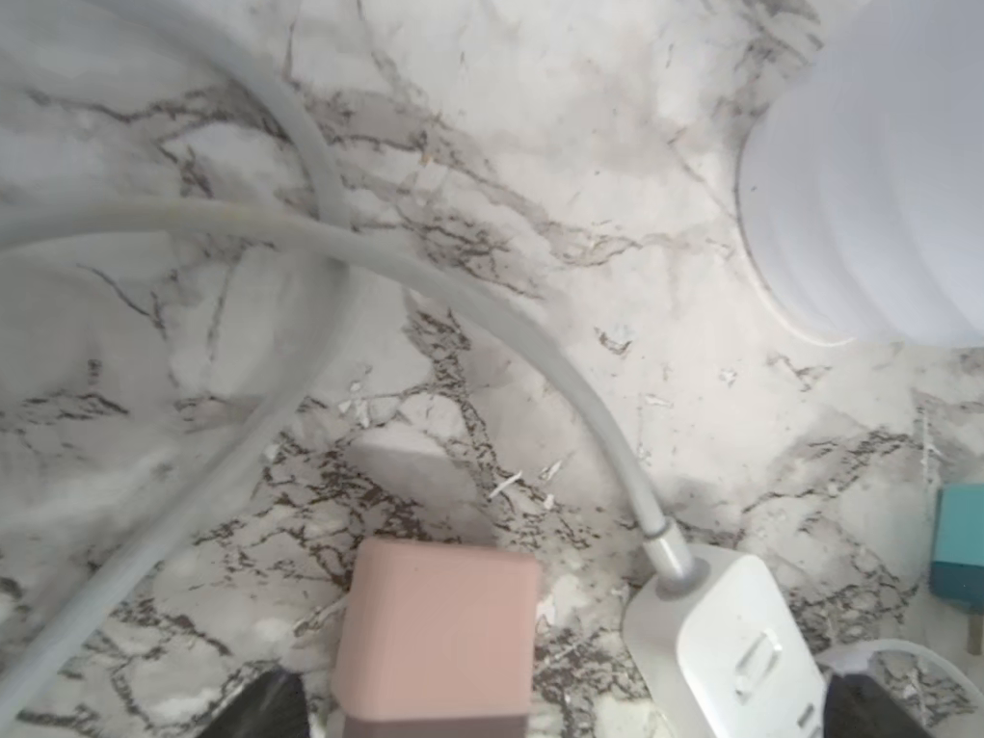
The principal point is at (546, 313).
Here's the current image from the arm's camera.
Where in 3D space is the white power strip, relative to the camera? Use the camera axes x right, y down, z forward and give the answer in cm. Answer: (4.9, 9.5, 18.0)
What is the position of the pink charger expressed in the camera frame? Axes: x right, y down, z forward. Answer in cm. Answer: (-2.7, 6.6, 14.2)
